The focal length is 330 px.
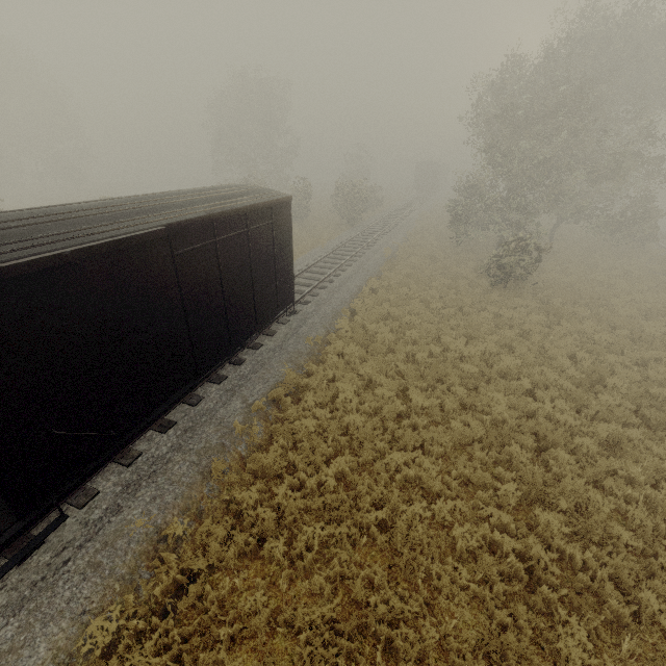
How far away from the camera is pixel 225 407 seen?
9125 millimetres

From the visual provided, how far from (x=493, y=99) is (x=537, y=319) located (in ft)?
52.6

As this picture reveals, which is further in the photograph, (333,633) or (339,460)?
(339,460)

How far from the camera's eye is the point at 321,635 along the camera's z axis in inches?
204

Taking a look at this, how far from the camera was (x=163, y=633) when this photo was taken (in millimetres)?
5250

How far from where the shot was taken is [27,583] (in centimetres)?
529

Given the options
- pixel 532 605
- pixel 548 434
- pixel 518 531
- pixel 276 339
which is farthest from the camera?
pixel 276 339

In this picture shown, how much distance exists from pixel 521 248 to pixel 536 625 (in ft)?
53.8

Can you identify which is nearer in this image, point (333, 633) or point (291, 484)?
point (333, 633)

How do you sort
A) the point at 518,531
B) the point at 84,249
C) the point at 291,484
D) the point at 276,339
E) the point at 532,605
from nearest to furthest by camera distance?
the point at 84,249, the point at 532,605, the point at 518,531, the point at 291,484, the point at 276,339

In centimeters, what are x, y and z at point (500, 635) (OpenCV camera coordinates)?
(269, 487, 536)

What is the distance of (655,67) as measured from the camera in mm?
21000

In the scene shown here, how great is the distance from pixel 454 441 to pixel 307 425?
384cm

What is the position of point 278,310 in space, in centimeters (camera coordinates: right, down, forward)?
(-187, -76, 1138)

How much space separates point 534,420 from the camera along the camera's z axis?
8.87m

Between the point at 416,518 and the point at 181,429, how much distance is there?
5.79 m

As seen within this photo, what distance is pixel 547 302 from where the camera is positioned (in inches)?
677

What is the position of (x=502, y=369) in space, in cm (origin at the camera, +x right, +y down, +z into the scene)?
(578, 126, 1138)

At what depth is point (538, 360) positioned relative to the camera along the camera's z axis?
39.5 feet

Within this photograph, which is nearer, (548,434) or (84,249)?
(84,249)
